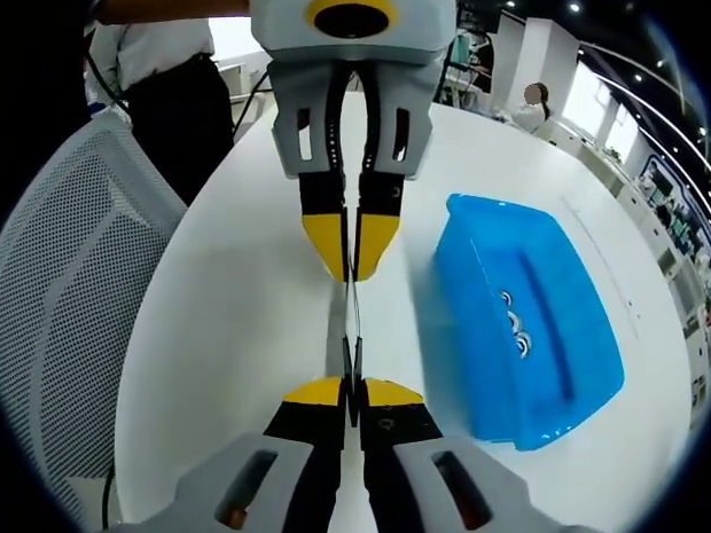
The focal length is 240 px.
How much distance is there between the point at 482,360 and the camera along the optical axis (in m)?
0.115

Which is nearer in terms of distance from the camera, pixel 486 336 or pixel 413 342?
pixel 486 336

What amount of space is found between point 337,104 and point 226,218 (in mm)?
155

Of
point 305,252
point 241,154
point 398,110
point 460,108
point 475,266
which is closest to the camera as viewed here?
point 398,110

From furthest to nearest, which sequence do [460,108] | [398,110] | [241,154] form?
[460,108] > [241,154] > [398,110]

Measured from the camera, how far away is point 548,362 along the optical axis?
13.3 cm

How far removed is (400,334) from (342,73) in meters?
0.155

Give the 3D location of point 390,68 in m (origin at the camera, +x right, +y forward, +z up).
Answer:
(0.016, 0.085, 0.093)

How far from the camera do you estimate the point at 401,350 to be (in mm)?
142

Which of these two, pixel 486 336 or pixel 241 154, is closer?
pixel 486 336

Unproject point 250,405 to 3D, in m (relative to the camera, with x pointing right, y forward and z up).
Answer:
(-0.060, 0.113, -0.079)

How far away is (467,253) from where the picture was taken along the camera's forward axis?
5.50 inches

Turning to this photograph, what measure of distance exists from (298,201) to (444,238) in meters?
0.139

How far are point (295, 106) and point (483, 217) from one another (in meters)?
0.154

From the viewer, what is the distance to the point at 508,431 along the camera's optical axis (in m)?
0.078

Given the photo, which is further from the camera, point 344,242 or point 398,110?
point 344,242

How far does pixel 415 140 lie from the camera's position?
0.105 metres

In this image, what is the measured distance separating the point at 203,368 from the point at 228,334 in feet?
0.097

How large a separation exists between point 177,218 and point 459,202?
26.8 cm

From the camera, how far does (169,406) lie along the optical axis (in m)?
0.100

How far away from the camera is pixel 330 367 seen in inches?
5.22

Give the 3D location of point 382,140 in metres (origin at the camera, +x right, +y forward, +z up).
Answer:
(0.013, 0.106, 0.061)

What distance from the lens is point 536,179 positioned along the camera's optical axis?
342 mm
